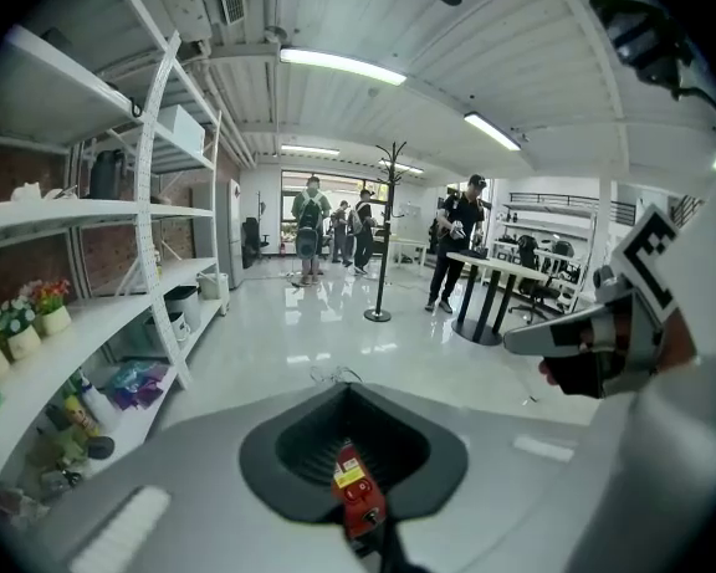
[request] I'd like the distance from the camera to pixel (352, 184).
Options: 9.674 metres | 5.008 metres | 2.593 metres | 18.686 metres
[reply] 5.008 metres
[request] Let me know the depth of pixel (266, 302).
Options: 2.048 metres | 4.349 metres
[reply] 2.048 metres
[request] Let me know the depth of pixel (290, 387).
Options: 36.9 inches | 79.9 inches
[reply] 36.9 inches
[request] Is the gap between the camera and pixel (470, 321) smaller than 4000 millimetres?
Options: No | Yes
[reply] Yes
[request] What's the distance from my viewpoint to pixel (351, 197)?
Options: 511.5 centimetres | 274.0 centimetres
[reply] 511.5 centimetres
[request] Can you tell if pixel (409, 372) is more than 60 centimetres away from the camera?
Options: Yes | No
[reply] Yes
